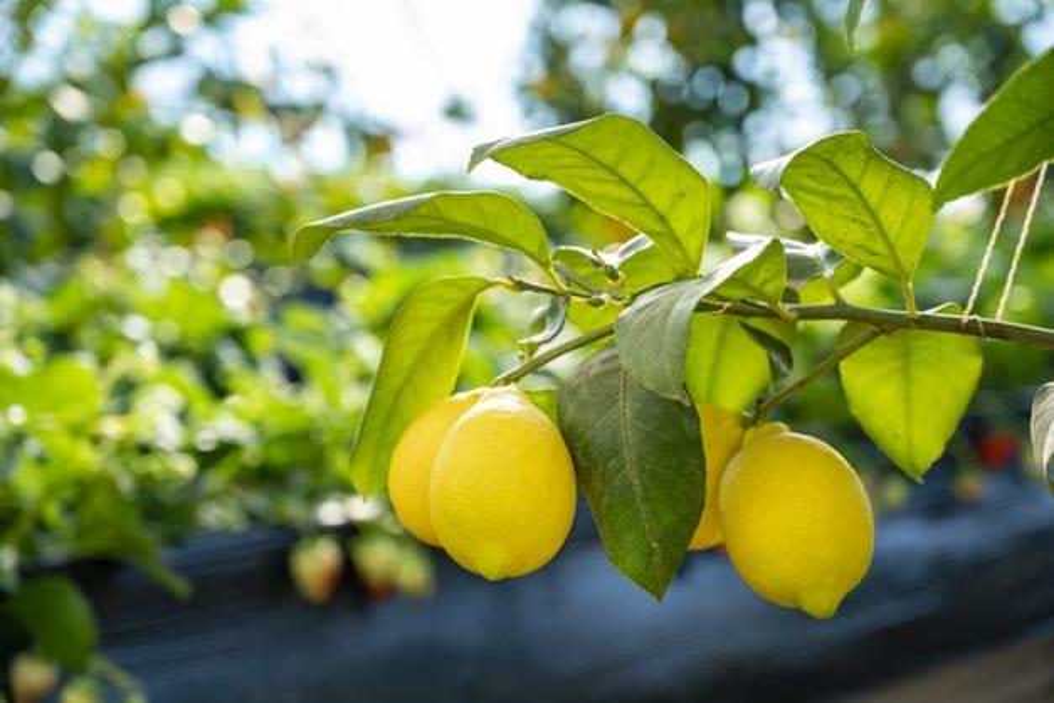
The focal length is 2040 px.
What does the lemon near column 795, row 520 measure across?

6.2 cm

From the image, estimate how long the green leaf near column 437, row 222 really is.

10.3 cm

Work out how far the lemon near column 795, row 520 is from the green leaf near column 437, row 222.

19.6 cm

